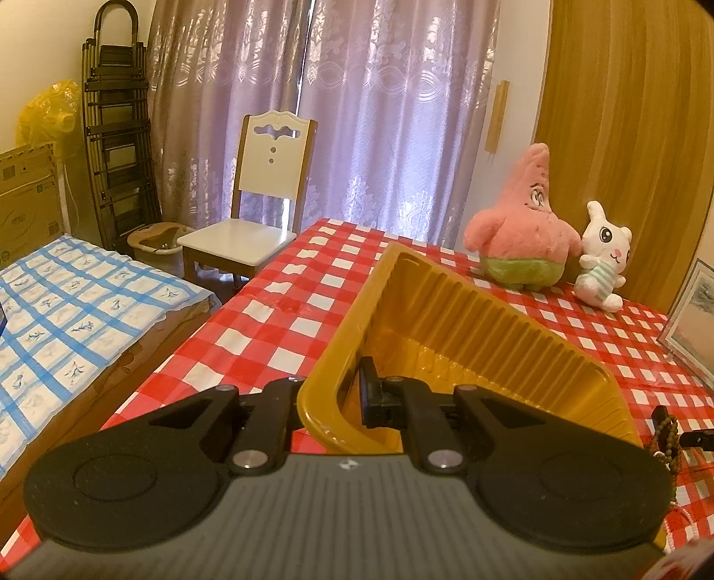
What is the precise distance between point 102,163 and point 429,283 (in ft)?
6.198

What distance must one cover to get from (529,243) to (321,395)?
1.502 feet

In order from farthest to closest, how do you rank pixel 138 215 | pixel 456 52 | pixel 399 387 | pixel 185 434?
pixel 138 215 → pixel 456 52 → pixel 399 387 → pixel 185 434

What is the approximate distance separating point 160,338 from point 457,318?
0.715 m

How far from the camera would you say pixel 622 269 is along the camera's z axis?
0.460 metres

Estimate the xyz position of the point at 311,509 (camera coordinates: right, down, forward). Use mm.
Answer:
(-6, 38, 46)

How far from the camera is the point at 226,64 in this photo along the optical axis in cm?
132.9

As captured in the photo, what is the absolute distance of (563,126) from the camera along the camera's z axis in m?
0.465

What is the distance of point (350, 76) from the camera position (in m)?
1.267

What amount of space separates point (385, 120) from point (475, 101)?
0.402 m

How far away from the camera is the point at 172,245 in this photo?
1.585 m

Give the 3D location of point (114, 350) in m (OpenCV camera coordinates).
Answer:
(-0.511, 0.149, 0.584)

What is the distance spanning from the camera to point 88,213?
4.425 feet

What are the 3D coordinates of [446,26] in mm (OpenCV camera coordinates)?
(403, -1062, 1040)

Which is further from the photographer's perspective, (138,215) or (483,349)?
(138,215)

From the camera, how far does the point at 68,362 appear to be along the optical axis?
1.678 ft

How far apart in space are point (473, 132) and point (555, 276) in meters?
0.984

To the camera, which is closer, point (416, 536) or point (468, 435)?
point (416, 536)

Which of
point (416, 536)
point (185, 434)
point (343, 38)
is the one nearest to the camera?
point (416, 536)

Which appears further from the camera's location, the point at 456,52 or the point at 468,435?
the point at 456,52

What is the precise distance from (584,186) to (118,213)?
2.090 meters

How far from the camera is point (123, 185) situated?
156.1 centimetres

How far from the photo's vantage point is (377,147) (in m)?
1.380
